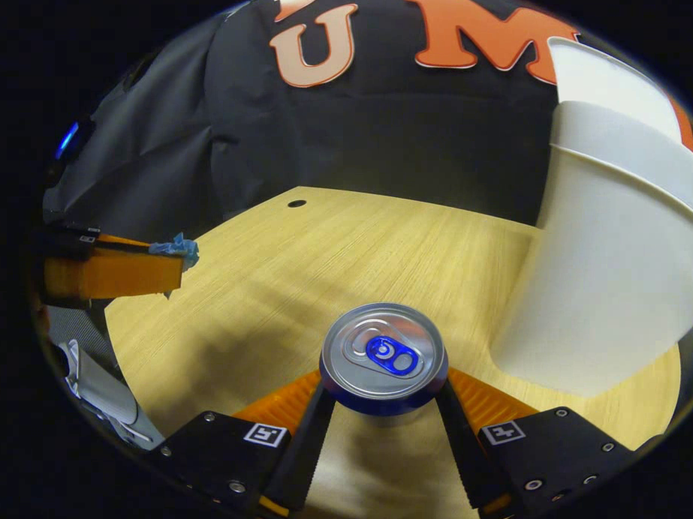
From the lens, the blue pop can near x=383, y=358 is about 10 cm away.
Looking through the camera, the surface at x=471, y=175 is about 44 cm away.
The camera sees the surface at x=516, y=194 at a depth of 40 cm.
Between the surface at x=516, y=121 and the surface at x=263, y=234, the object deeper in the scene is the surface at x=263, y=234.
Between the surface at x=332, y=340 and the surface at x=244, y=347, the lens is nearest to the surface at x=332, y=340.
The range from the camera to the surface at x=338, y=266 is 38 cm.
